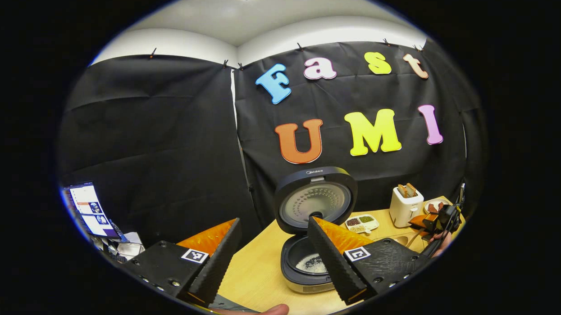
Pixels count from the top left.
range to the spot at pixel (298,144) ... 88.5 cm.
the spot at pixel (238,96) z distance from camera ... 99.2 cm.
line length the spot at pixel (238,96) to the spot at pixel (287,262) ... 115.0 cm.
the spot at pixel (287,262)/the spot at pixel (250,186) closer to camera ... The spot at pixel (287,262).
the spot at pixel (234,138) z-depth ... 97.8 cm.
the spot at pixel (285,216) distance from viewpoint ... 35.5 cm.
